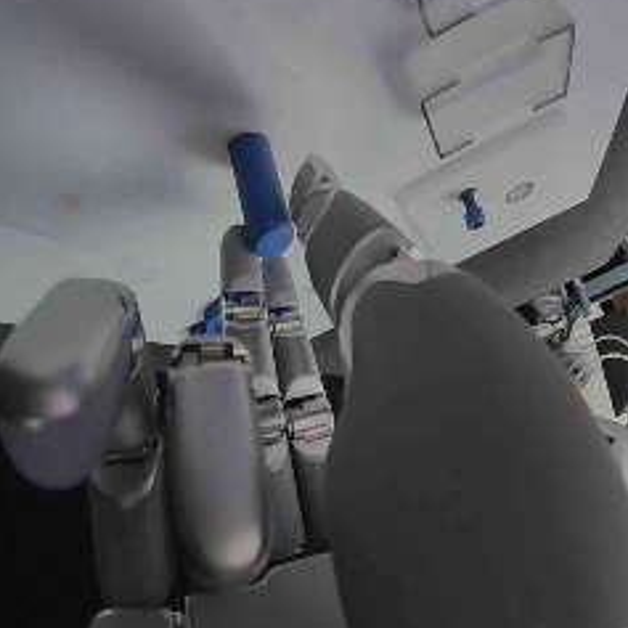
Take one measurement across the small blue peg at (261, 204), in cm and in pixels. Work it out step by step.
Actual size ~ 4.5 cm
Edges: (244, 132), (275, 258)
Size in pixels = sqrt((275 - 244)**2 + (258 - 132)**2) = 130 px
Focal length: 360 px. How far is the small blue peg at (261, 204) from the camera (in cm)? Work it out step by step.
Distance = focal length * actual size / size in pixels = 360 * 4.5 / 130 = 12.5 cm
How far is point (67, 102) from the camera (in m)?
0.084
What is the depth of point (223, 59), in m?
0.101
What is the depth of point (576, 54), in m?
0.139
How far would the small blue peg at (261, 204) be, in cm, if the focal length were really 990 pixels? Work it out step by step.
Distance = focal length * actual size / size in pixels = 990 * 4.5 / 130 = 34.3 cm
